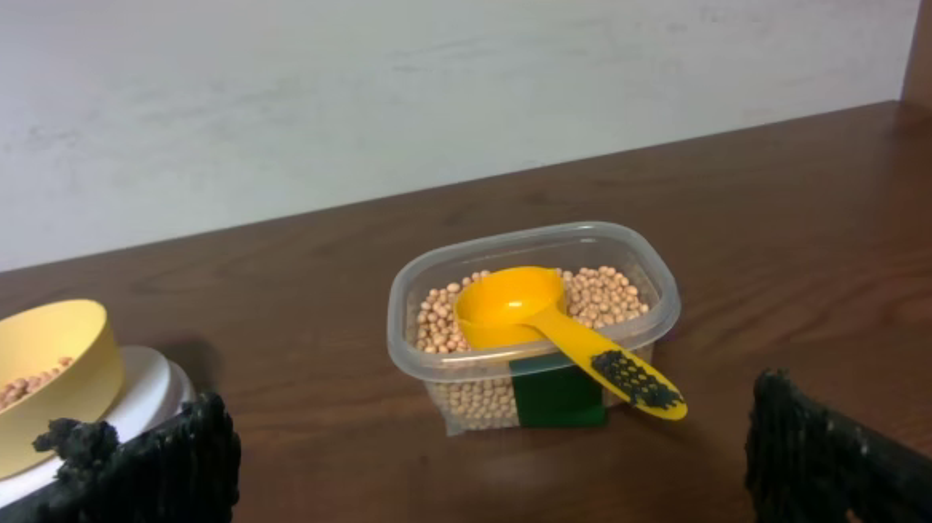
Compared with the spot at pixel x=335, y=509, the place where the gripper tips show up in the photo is higher.
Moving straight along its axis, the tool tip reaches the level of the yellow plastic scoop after 20.4 centimetres.
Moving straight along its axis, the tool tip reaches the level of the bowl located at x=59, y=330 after 21.8 centimetres.
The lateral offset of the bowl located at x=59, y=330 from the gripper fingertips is 28.3 centimetres left.
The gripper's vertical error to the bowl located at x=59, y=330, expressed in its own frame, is 11.8 centimetres down.
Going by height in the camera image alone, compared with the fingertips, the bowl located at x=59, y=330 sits higher.
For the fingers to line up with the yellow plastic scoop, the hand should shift 1.8 centimetres right.
